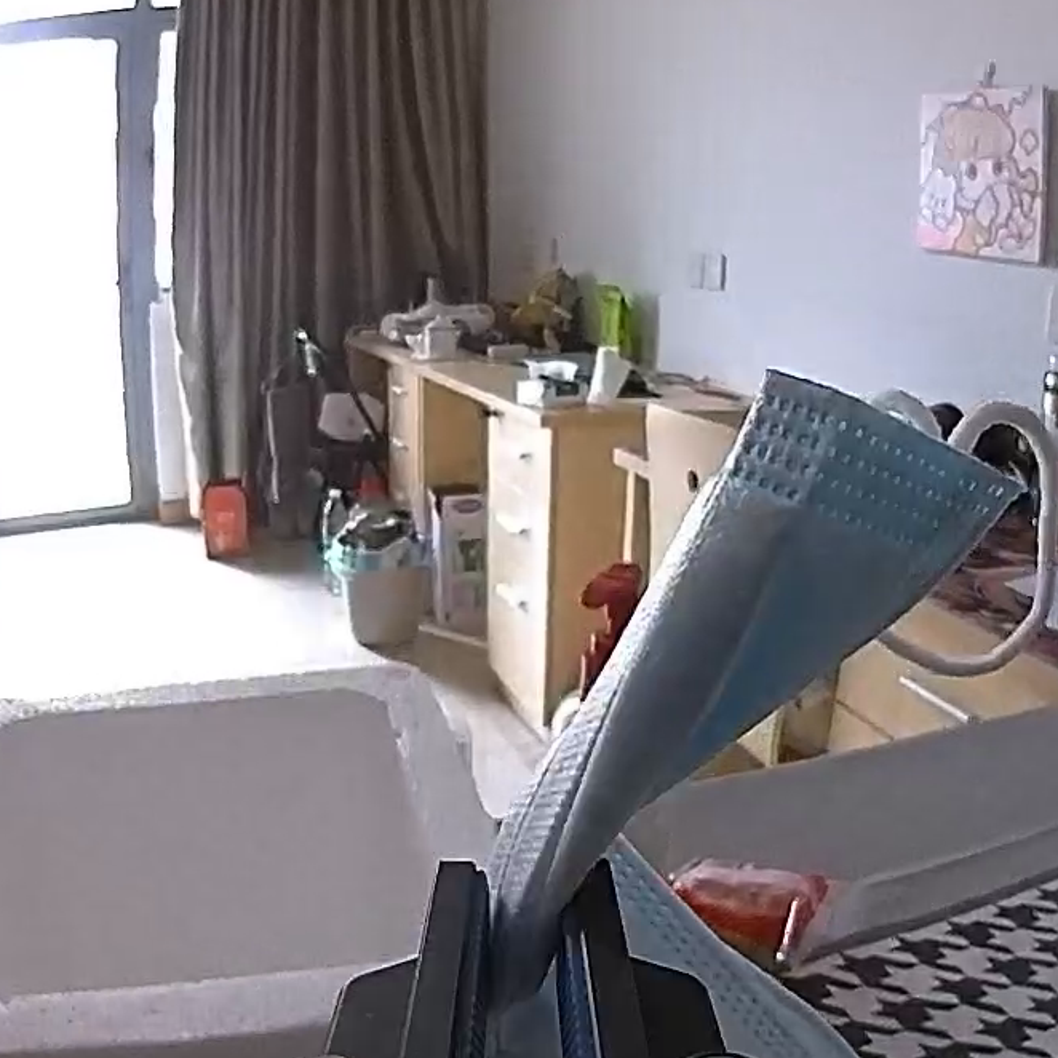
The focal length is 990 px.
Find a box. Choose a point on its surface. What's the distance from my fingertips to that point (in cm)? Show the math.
Where the fingertips would meet: at (515, 892), depth ≈ 13.1 cm
Box: at (461, 521), depth ≈ 261.3 cm
Ahead = object depth - fingertip depth = 261.3 - 13.1 = 248.2 cm
Right of the fingertips ≈ -14.9 cm
Down from the fingertips ≈ -33.8 cm
Total distance = sqrt(ahead^2 + right^2 + down^2) = sqrt(248.2^2 + (-14.9)^2 + (-33.8)^2) = 250.9 cm
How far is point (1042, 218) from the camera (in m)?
1.29
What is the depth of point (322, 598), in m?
2.96
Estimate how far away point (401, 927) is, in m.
0.36
